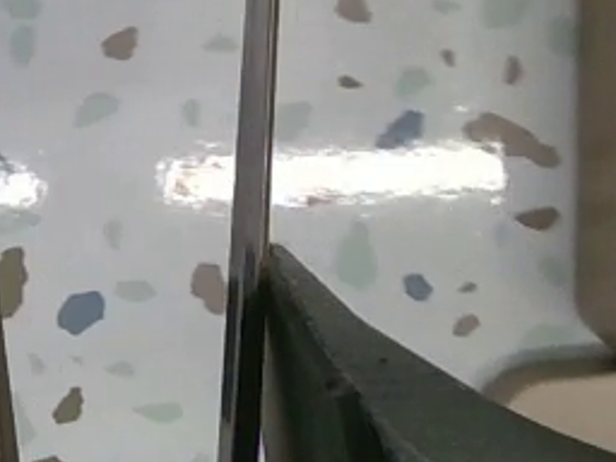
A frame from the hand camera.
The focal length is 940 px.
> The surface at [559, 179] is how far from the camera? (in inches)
12
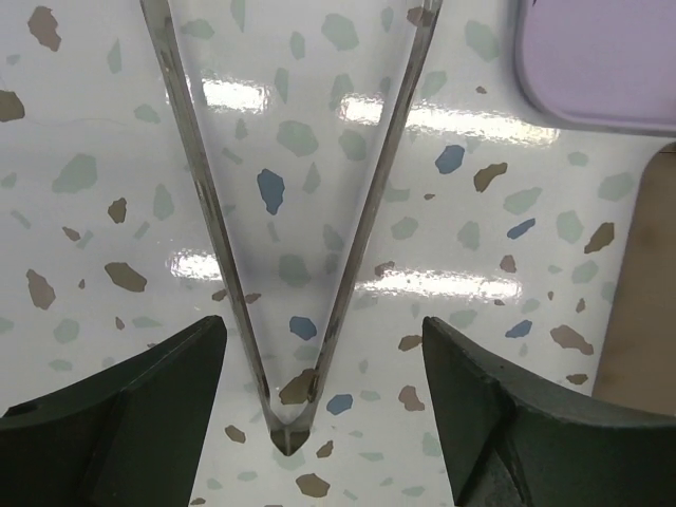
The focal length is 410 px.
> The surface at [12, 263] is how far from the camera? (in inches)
8
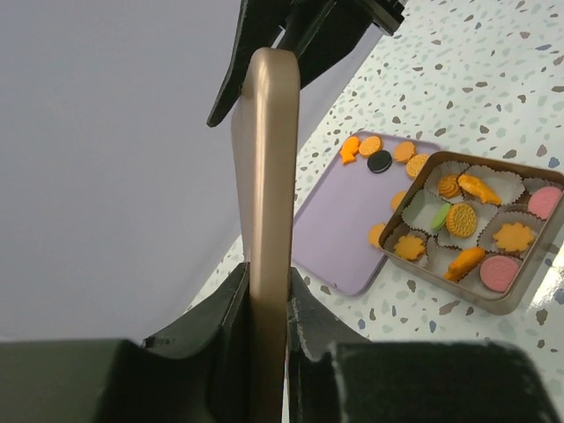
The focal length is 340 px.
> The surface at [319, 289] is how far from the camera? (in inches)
24
